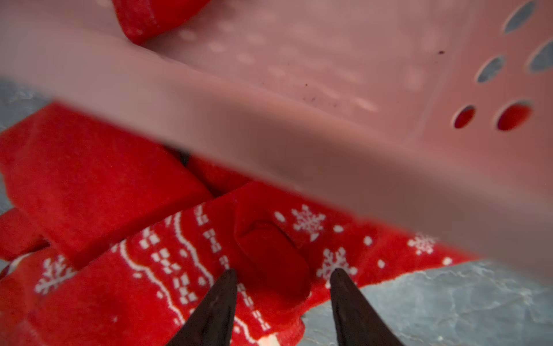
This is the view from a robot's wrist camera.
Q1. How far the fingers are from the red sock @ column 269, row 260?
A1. 1.6 cm

